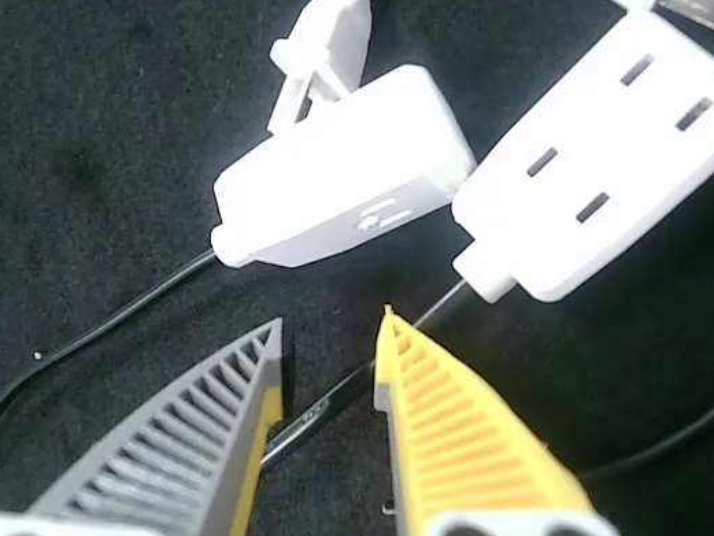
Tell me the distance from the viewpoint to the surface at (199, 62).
0.157 metres.

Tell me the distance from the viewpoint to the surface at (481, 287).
0.125 metres.

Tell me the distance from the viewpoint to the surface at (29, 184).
0.170 metres.

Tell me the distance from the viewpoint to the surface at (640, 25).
0.112 metres.

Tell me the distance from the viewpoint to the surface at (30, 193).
0.169 metres.

